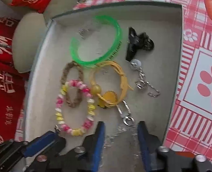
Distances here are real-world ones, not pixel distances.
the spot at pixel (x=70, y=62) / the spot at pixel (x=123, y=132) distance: 4.8 inches.
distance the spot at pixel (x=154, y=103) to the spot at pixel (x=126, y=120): 1.5 inches.
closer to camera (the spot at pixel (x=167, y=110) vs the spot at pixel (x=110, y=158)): The spot at pixel (x=167, y=110).
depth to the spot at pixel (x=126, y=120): 5.4 inches.
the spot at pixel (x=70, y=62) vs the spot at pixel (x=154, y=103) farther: The spot at pixel (x=70, y=62).
